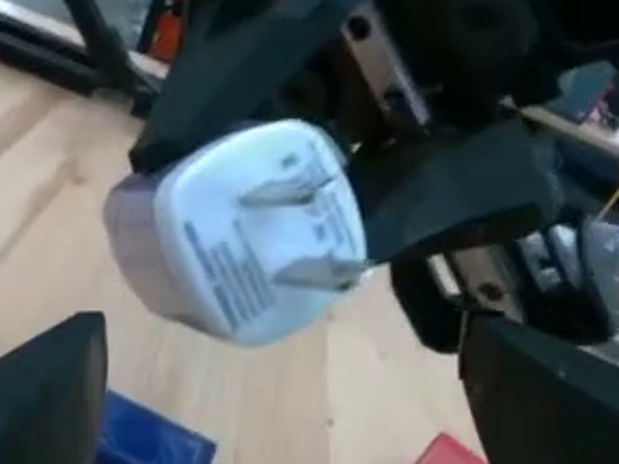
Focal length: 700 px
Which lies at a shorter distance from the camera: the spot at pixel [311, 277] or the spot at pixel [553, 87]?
spot at pixel [311, 277]
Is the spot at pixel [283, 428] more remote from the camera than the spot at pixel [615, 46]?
Yes.
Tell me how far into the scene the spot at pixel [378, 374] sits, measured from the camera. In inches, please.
16.4
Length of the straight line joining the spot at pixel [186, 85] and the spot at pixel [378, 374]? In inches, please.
12.7
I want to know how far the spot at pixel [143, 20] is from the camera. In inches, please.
99.9
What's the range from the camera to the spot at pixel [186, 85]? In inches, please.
4.7
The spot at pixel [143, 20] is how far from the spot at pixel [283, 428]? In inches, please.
96.4
